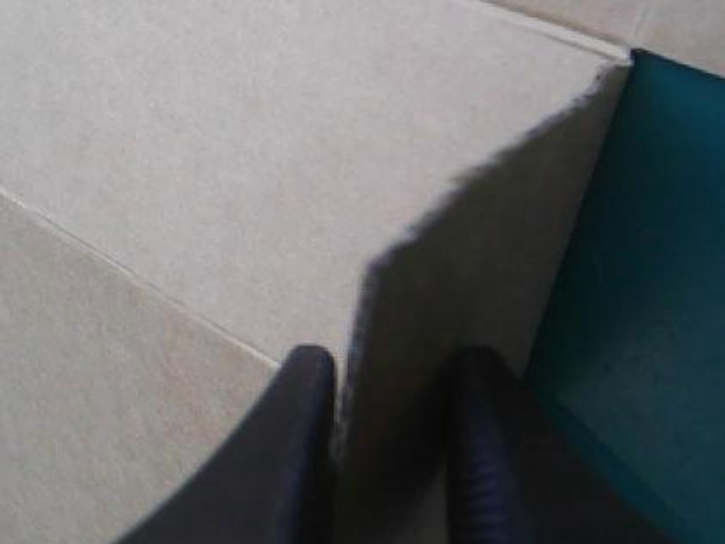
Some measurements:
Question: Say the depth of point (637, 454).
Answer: 186 mm

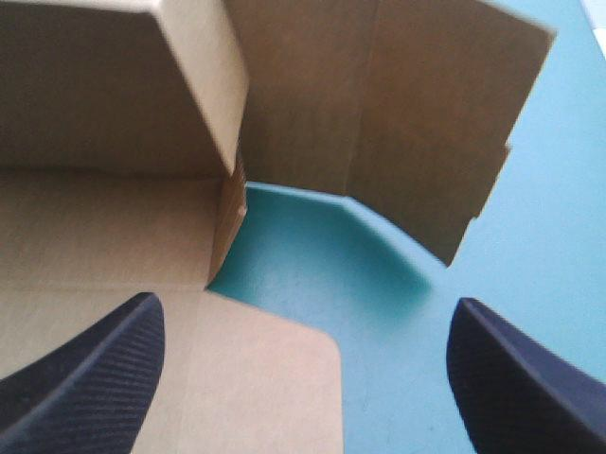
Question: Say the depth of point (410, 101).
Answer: 285 mm

